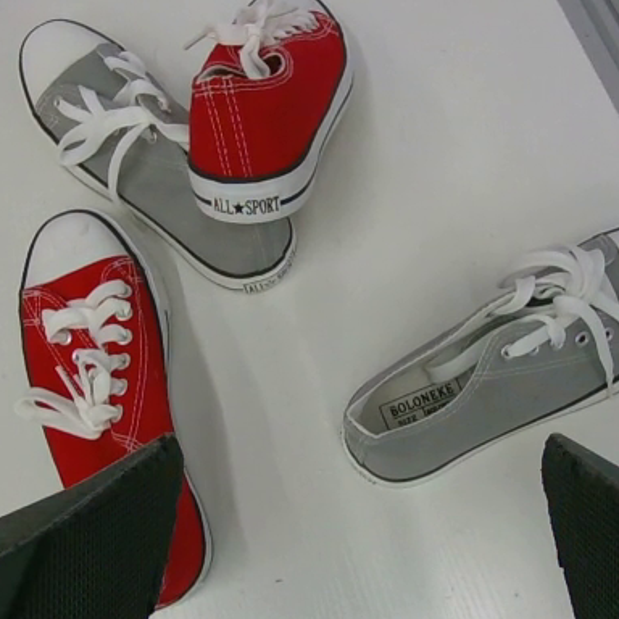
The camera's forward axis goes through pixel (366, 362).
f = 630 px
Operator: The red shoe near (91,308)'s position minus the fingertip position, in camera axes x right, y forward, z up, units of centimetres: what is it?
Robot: (-15.7, 21.4, 5.2)
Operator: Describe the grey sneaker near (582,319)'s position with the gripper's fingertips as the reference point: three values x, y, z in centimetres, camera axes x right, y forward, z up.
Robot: (11.6, 18.2, 4.3)
